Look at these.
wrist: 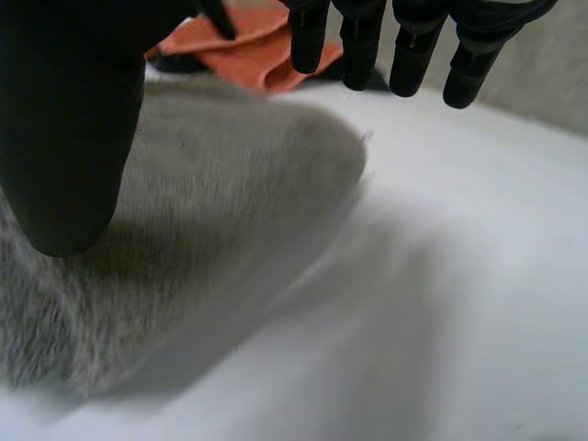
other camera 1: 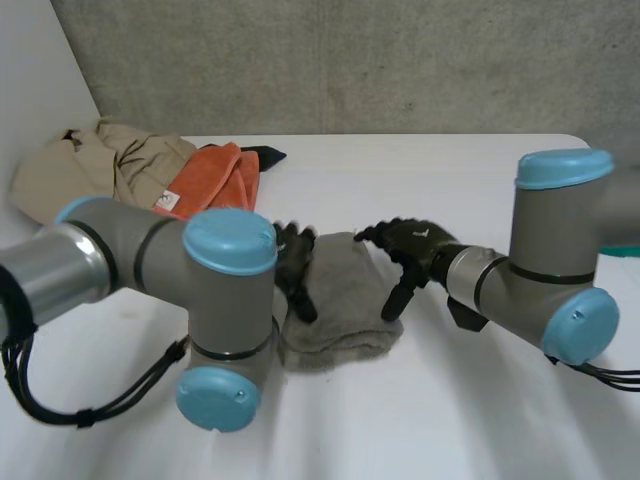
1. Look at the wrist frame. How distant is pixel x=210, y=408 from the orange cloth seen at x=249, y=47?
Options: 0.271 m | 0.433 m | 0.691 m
0.433 m
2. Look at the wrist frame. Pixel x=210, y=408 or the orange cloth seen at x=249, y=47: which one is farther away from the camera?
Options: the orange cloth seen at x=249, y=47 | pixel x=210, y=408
the orange cloth seen at x=249, y=47
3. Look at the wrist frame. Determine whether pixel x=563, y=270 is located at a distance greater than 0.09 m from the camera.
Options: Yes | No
Yes
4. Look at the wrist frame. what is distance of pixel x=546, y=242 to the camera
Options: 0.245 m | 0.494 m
0.245 m
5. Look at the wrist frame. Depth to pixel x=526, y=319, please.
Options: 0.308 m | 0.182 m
0.182 m
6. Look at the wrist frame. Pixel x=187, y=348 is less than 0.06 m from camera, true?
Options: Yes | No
No
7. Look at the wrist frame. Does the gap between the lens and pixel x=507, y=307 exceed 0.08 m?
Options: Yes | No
Yes
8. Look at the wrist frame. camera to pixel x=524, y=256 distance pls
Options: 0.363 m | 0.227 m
0.227 m
